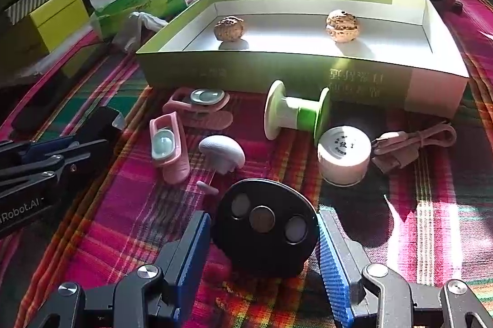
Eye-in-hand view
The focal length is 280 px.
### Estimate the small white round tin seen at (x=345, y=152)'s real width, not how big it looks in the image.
about 2.5 cm

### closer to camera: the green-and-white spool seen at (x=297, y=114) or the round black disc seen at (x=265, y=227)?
the round black disc

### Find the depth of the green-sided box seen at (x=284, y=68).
about 16.9 cm

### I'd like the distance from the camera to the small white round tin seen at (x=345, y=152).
about 12.9 cm

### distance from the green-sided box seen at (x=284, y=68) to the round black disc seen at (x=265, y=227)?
about 10.1 cm

